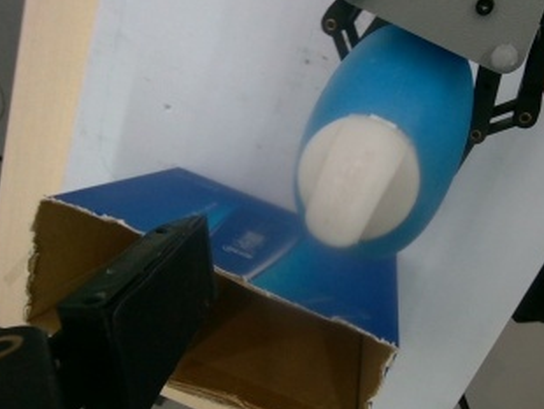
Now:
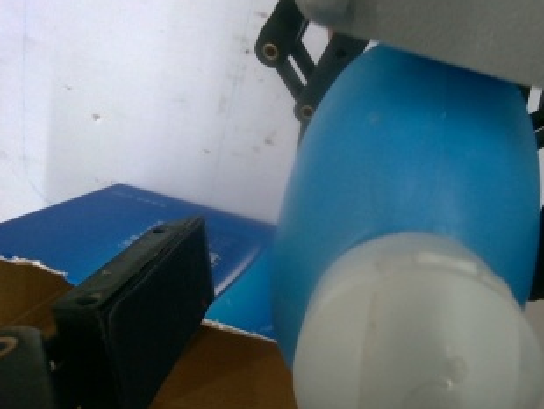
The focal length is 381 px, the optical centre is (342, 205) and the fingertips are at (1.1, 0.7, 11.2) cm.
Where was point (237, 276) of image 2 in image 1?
[282, 256]
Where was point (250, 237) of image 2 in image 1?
[291, 227]
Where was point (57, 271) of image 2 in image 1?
[137, 230]
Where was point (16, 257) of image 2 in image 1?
[105, 214]
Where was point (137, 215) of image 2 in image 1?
[192, 195]
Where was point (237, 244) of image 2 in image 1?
[280, 231]
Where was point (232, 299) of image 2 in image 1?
[277, 274]
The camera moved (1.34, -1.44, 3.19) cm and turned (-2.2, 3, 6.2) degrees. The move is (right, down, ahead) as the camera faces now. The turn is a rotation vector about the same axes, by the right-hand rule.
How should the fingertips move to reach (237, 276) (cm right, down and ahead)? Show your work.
Match in image 1: (282, 256)
Lens distortion: small
Without the rotation = (282, 256) rotated by (2.2, -3, -6.2) degrees = (267, 249)
Disparity in x = 267 - 237 = 30 px
Pixels from centre = 267 - 342 = -75 px
Depth = (focal length * move right - pixels from centre * move ahead) / disparity = (381 * 1.34 - (-75) * 3.19) / 30 = (510.54 - (-239.25)) / 30 = 749.79 / 30 = 25.0 cm
Right of the camera = (x - centre x) * depth / focal length = (237 - 342) * 25.0 / 381 = -6.9 cm
Down from the camera = (y - centre y) * depth / focal length = (276 - 205) * 25.0 / 381 = 4.7 cm
Offset = (right, down, depth) - fingertips = (-6.9, 4.7, 25.0) - (1.1, 0.7, 11.2) = (-8.0, 4.0, 13.8) cm
Between the fingers? no
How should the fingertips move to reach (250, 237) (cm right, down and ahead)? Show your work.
Match in image 1: (291, 227)
Lens distortion: small
Without the rotation = (291, 227) rotated by (2.2, -3, -6.2) degrees = (273, 219)
Disparity in x = 273 - 250 = 23 px
Pixels from centre = 273 - 342 = -69 px
Depth = (focal length * move right - pixels from centre * move ahead) / disparity = (381 * 1.34 - (-69) * 3.19) / 23 = (510.54 - (-220.11)) / 23 = 730.65 / 23 = 31.8 cm
Right of the camera = (x - centre x) * depth / focal length = (250 - 342) * 31.8 / 381 = -7.7 cm
Down from the camera = (y - centre y) * depth / focal length = (237 - 205) * 31.8 / 381 = 2.7 cm
Offset = (right, down, depth) - fingertips = (-7.7, 2.7, 31.8) - (1.1, 0.7, 11.2) = (-8.8, 2.0, 20.6) cm
Between the fingers? no
